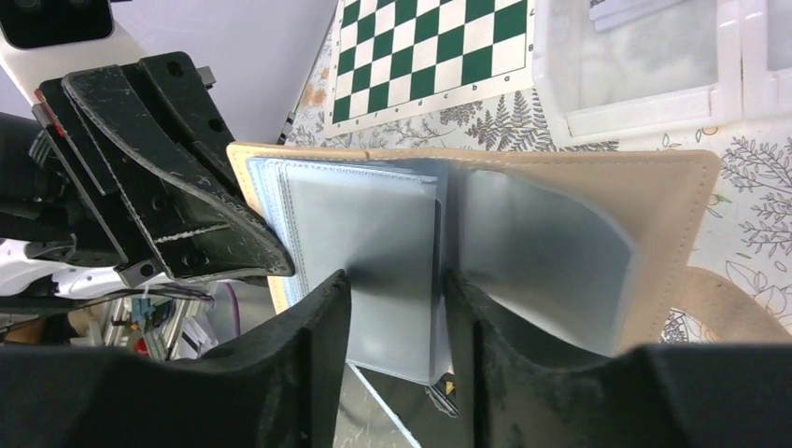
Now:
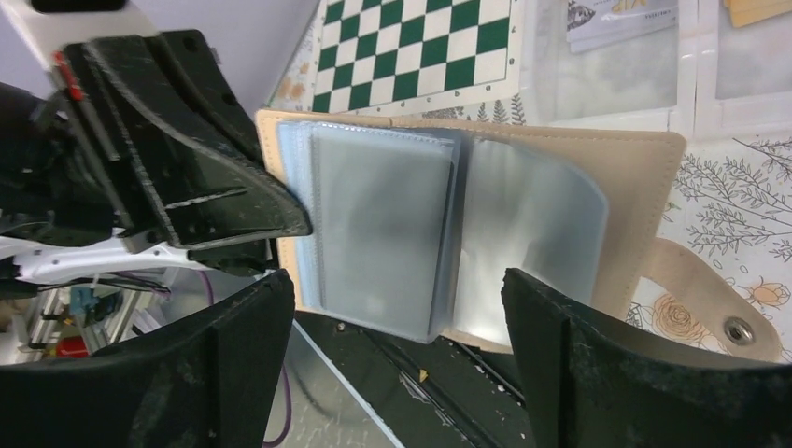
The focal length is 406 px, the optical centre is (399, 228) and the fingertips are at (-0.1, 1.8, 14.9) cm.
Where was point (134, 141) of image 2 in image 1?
[118, 176]
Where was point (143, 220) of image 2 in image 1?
[140, 252]
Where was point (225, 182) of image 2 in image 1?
[210, 216]
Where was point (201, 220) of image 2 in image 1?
[195, 251]
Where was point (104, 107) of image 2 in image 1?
[87, 143]
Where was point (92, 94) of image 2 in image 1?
[74, 131]
